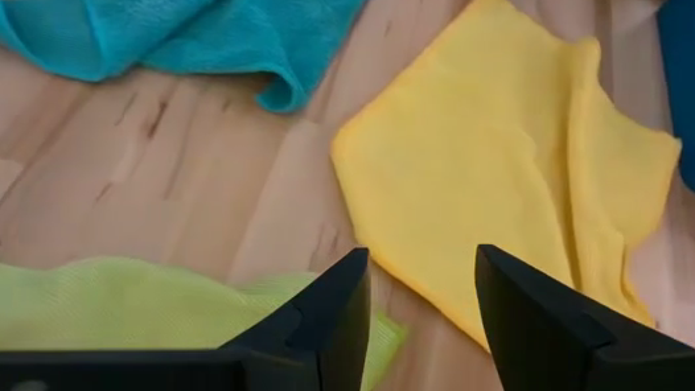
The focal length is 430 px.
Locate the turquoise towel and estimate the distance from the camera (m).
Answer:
[194, 5], 0.314 m

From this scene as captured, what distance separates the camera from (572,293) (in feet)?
0.241

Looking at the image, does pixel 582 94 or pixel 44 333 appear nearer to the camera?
pixel 44 333

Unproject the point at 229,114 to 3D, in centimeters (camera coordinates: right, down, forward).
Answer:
(-8.0, -5.6, 30.0)

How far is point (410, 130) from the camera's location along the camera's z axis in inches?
12.56

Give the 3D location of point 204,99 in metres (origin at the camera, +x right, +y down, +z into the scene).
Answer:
(-0.097, -0.066, 0.301)

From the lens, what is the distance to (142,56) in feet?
0.973

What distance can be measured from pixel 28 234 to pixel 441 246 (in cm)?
24.2

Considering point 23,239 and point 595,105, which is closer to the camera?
point 23,239

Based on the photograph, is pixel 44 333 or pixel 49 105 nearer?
pixel 44 333

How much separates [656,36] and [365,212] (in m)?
0.391

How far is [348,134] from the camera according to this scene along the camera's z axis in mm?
302

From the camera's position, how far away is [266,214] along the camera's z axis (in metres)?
0.276

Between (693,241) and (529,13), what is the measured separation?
251 mm

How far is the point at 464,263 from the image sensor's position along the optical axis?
0.284 metres

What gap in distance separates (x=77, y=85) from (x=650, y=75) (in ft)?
1.611

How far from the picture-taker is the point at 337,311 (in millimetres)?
71

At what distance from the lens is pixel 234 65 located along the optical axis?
28.5 cm
